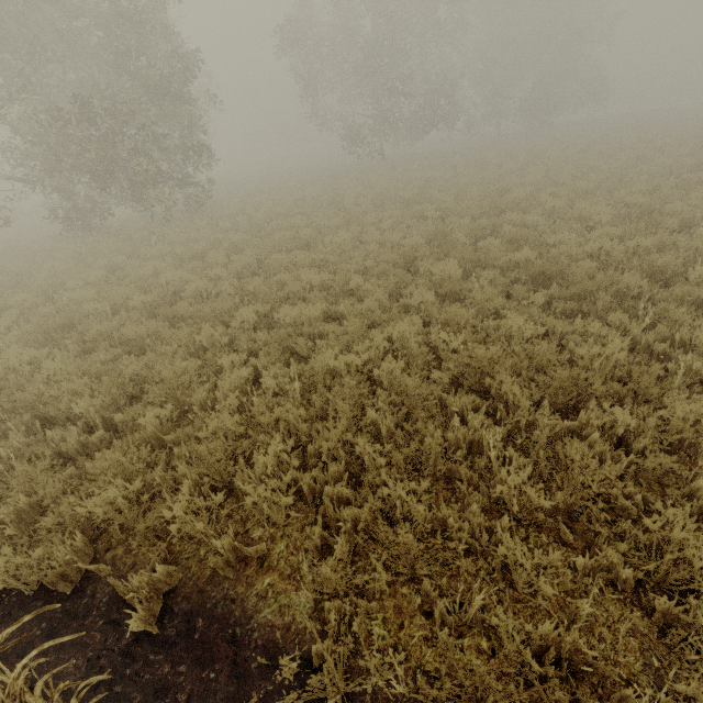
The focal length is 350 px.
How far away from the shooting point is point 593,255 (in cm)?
774

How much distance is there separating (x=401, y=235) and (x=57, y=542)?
1056 centimetres

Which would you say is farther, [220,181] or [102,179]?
[220,181]

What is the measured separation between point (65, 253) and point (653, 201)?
21.3 meters

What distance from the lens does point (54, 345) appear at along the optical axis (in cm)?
779

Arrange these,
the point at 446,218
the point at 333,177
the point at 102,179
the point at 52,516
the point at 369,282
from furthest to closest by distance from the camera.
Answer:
the point at 333,177
the point at 102,179
the point at 446,218
the point at 369,282
the point at 52,516

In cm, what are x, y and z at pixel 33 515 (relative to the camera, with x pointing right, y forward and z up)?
(-371, 411, -192)

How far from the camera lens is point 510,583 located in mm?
2977

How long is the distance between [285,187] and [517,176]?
15.0 metres

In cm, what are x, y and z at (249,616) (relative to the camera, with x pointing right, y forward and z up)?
(-88, 303, -229)

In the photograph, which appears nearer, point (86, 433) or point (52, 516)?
point (52, 516)

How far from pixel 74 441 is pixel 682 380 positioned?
316 inches

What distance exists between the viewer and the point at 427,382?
5184mm

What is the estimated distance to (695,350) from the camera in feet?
15.8

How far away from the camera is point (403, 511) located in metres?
3.45

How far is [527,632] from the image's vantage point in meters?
2.69

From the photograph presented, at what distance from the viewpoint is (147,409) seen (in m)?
5.11

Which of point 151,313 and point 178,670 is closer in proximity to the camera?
point 178,670

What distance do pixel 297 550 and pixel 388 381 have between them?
2449 mm

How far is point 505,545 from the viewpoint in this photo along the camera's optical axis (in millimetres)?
2818

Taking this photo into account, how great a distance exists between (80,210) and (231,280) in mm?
13531

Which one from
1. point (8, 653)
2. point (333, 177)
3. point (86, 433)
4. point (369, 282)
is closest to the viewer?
point (8, 653)
